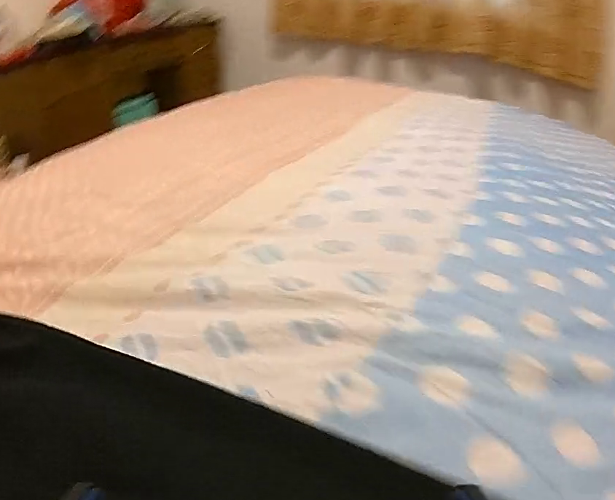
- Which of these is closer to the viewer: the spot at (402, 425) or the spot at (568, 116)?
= spot at (402, 425)
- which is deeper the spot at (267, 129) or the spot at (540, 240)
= spot at (267, 129)
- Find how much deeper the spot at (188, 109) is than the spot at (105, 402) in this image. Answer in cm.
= 64.5
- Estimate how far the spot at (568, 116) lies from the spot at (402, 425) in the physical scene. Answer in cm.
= 202.9
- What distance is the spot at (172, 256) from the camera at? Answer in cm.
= 36.3
